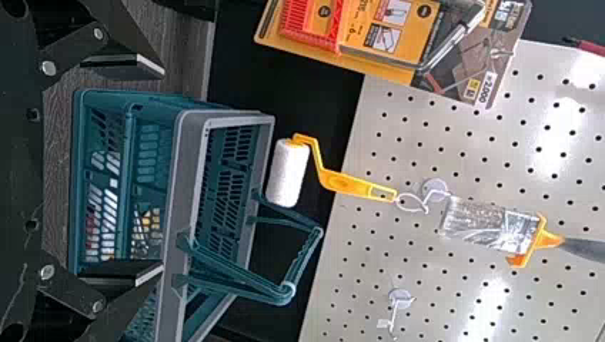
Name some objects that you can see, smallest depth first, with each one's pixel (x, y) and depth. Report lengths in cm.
- teal plastic basket: [176, 180], 29.8 cm
- orange paint tool package: [461, 50], 32.8 cm
- yellow paint roller: [290, 160], 37.4 cm
- white pegboard: [541, 146], 39.8 cm
- white hook: [434, 190], 43.3 cm
- white hook: [401, 299], 47.3 cm

